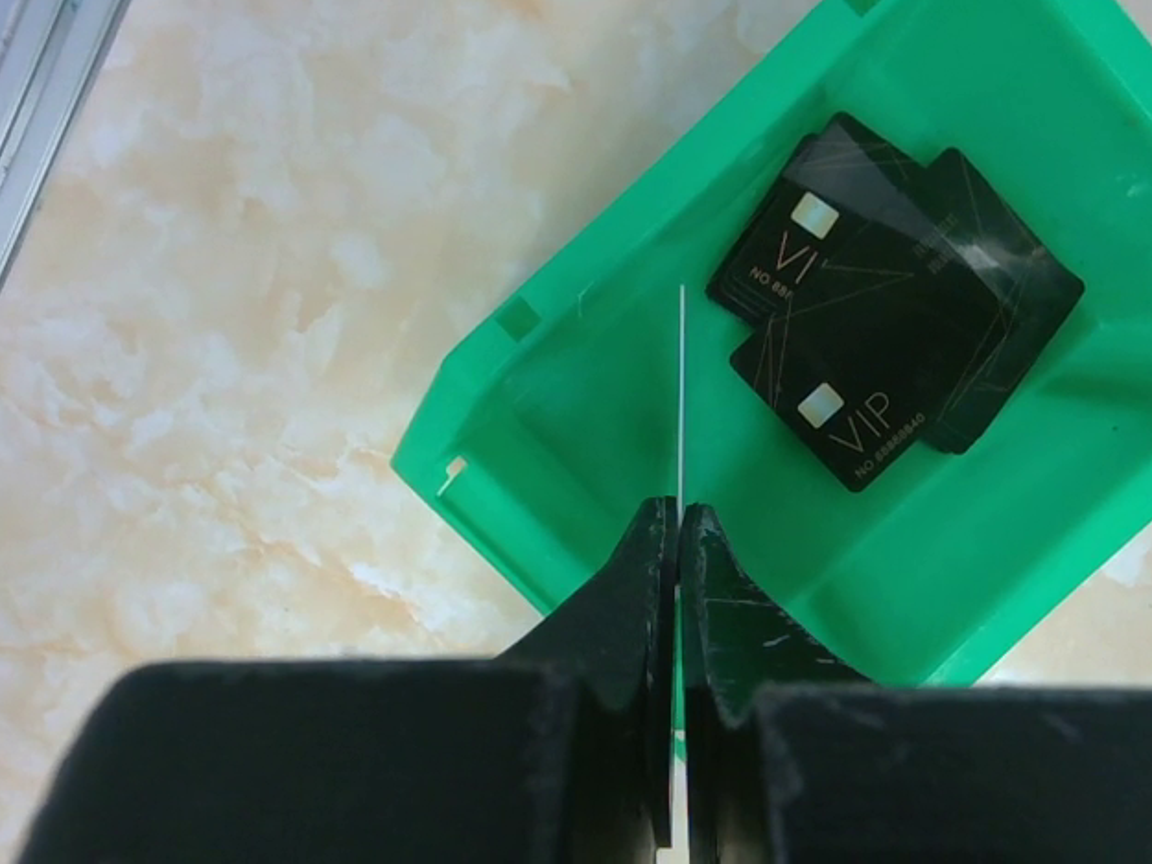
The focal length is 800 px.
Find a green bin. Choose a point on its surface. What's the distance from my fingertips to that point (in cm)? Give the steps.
Where the fingertips would meet: pixel (676, 525), depth ≈ 14.9 cm
Green bin: pixel (1007, 70), depth ≈ 17.4 cm
Forward = object depth - fingertip depth = 17.4 - 14.9 = 2.5 cm
Right of the fingertips ≈ 7.3 cm
Down from the fingertips ≈ -9.7 cm
Distance = √(forward² + right² + down²) = √(2.5² + 7.3² + (-9.7)²) = 12.4 cm
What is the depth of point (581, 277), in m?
0.15
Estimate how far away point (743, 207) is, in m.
0.22
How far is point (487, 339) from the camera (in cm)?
15.5
